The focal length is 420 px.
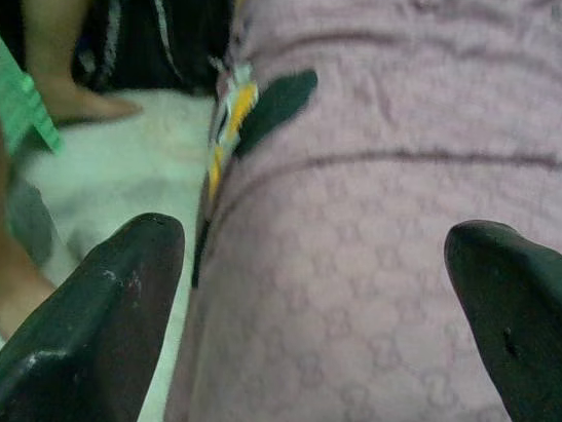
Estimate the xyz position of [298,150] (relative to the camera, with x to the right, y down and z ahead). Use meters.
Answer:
(0.012, -0.041, 0.282)

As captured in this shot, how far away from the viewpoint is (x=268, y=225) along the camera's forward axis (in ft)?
0.82

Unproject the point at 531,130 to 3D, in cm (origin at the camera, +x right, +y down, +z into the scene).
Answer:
(17.3, -5.5, 28.3)

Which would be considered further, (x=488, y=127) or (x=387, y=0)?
(x=387, y=0)

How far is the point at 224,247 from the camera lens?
0.30 m

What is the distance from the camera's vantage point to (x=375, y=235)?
0.22m

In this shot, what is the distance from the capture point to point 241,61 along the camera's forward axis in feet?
1.52

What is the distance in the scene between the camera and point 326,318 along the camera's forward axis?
0.19 metres

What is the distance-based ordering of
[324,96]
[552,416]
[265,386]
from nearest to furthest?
1. [552,416]
2. [265,386]
3. [324,96]

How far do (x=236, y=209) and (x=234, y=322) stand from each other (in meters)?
0.09

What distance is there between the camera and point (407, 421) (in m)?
0.16

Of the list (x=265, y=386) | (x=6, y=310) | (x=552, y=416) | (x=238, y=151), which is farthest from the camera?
(x=6, y=310)

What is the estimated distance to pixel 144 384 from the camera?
0.08 m

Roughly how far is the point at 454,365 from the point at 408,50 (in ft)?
0.95

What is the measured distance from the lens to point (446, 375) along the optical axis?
0.17 metres

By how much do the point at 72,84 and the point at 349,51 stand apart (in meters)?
0.71

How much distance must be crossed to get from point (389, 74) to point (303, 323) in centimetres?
23.4

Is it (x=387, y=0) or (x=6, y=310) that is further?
(x=6, y=310)

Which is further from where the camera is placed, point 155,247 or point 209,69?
point 209,69

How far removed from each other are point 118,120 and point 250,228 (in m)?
0.81

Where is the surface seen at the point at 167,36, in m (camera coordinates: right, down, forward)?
(-0.254, -0.392, 0.941)

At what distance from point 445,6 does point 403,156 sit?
0.898ft

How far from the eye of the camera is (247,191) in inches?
11.42
